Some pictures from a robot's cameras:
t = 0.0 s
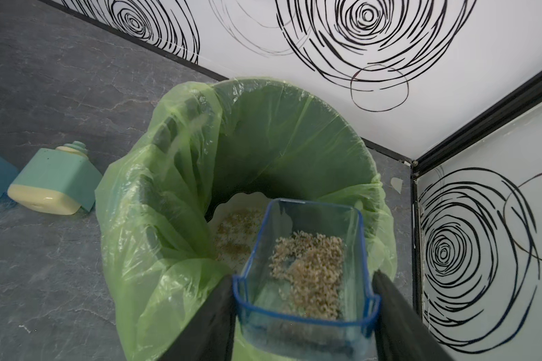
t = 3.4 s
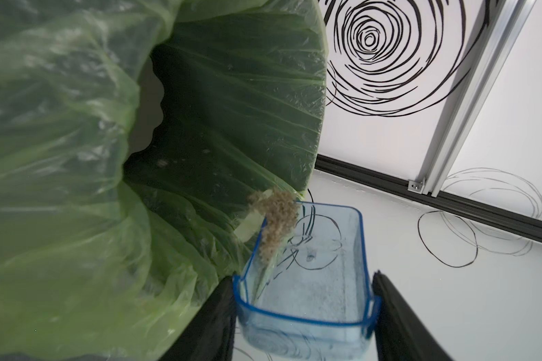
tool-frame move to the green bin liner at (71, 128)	6.2 cm to the left; 6.7 cm up; 0.6 cm back
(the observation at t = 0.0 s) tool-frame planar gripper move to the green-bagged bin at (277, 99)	3.1 cm to the left; 2.7 cm up
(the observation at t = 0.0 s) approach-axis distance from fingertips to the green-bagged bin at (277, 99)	18.3 cm
